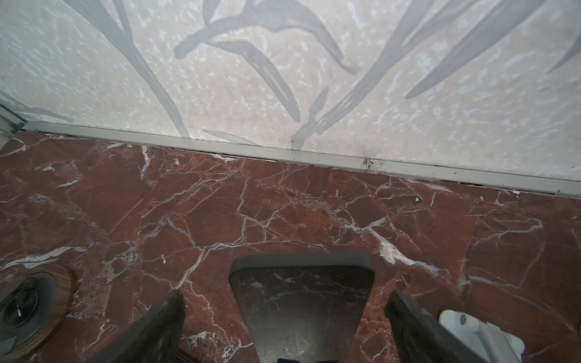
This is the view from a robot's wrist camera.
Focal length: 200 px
What's the distance from my viewpoint to point [430, 269]?
[a] 43.3 centimeters [b] 23.2 centimeters [c] 12.4 centimeters [d] 80.6 centimeters
Answer: b
is point [440, 273] further away than 60 centimeters from cam
[a] No [b] Yes
Answer: a
Calculate the distance from point [337, 56] to point [365, 135].
[a] 45.1 centimeters [b] 23.0 centimeters [c] 11.7 centimeters
Answer: c
For the log: distance between point [430, 269] and point [440, 273]?
Answer: 1.0 centimeters
Which is more close to camera, point [175, 55] or point [337, 56]?
[a] point [337, 56] [b] point [175, 55]
Answer: a
